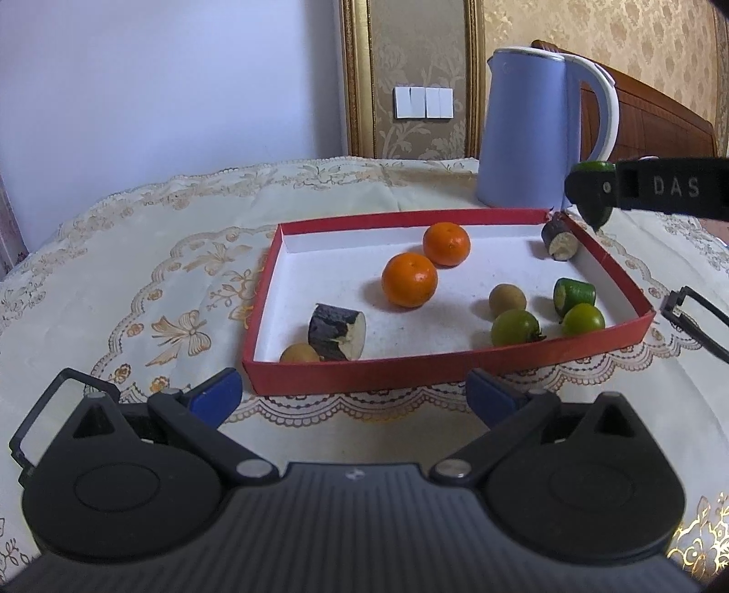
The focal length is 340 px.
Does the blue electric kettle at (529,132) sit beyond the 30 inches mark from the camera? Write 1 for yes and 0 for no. 0
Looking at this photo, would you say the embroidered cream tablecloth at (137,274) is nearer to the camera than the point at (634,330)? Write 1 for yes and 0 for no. 0
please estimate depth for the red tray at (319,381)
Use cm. 19.9 centimetres.
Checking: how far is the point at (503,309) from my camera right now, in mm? 246 millimetres.
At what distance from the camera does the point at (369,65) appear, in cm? 80.7 centimetres.
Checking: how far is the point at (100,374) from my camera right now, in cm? 21.7 centimetres.
